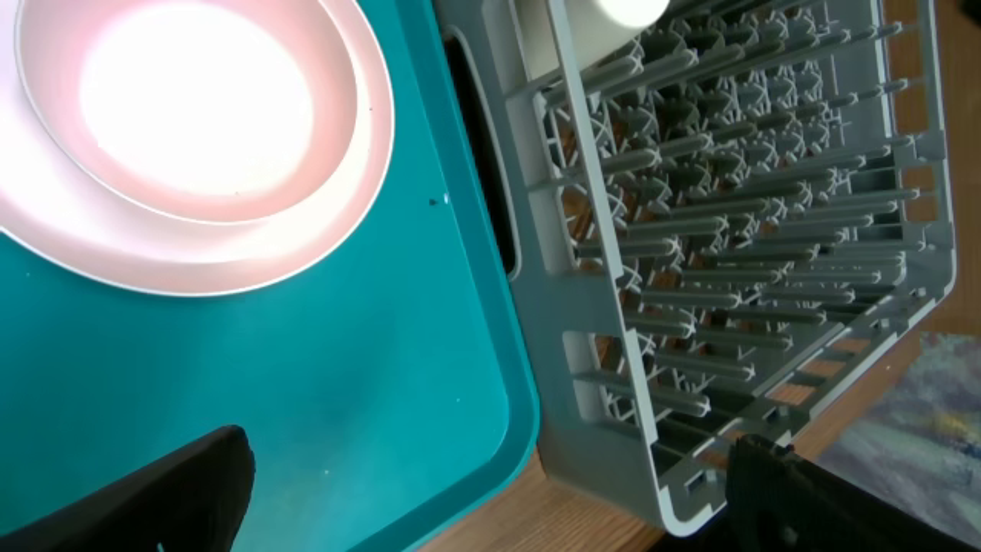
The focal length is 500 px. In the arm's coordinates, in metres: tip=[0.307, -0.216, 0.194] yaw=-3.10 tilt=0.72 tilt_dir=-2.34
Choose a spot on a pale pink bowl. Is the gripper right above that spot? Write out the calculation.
Pale pink bowl: at (63, 28)
Going straight down, the gripper lands at: (286, 342)
Error right in the picture ≈ -0.093 m
Error up in the picture ≈ 0.140 m
Picture right, in the arm's axes = (cos(yaw), sin(yaw)) = (cos(-3.10), sin(-3.10)) = (-0.999, -0.042)
Picture up, in the arm's axes = (-sin(yaw), cos(yaw)) = (0.042, -0.999)
Move = error right × picture right + error up × picture up = -0.093 × (-0.999, -0.042) + 0.140 × (0.042, -0.999) = (0.099, -0.136) m
New position = tip + move = (0.307, -0.216) + (0.099, -0.136) = (0.406, -0.352) m
Distance to move = √(0.099² + (-0.136)²) = 0.168 m
Lined up (within 0.02 m)? 0.168 ≥ 0.02, so no
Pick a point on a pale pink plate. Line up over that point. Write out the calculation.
Pale pink plate: at (141, 250)
Going straight down, the gripper lands at: (286, 342)
Error right in the picture ≈ -0.064 m
Error up in the picture ≈ 0.046 m
Picture right, in the arm's axes = (cos(yaw), sin(yaw)) = (cos(-3.10), sin(-3.10)) = (-0.999, -0.042)
Picture up, in the arm's axes = (-sin(yaw), cos(yaw)) = (0.042, -0.999)
Move = error right × picture right + error up × picture up = -0.064 × (-0.999, -0.042) + 0.046 × (0.042, -0.999) = (0.066, -0.043) m
New position = tip + move = (0.307, -0.216) + (0.066, -0.043) = (0.373, -0.259) m
Distance to move = √(0.066² + (-0.043)²) = 0.079 m
Already lined up (within 0.02 m)? 0.079 ≥ 0.02, so no
